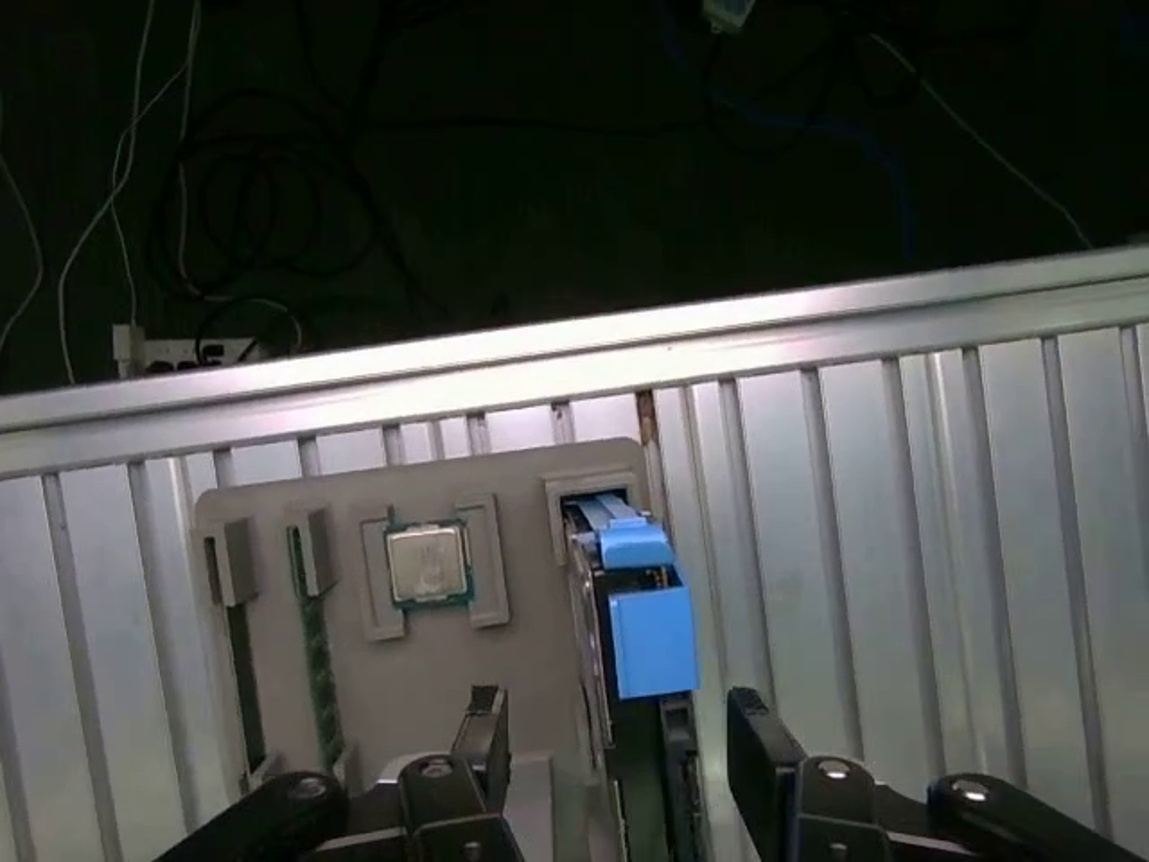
the square silver processor chip real width: 3.4 cm
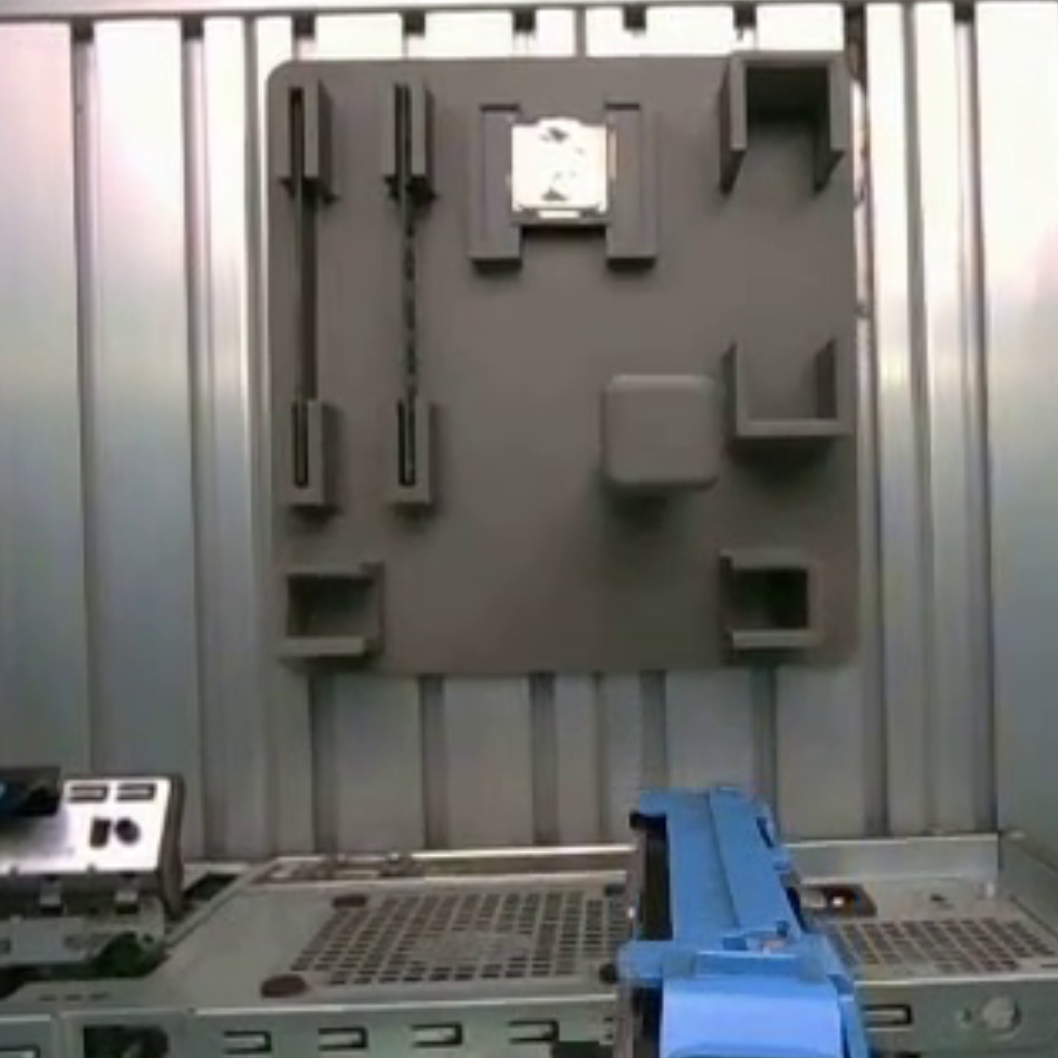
the grey parts tray real width: 20.1 cm
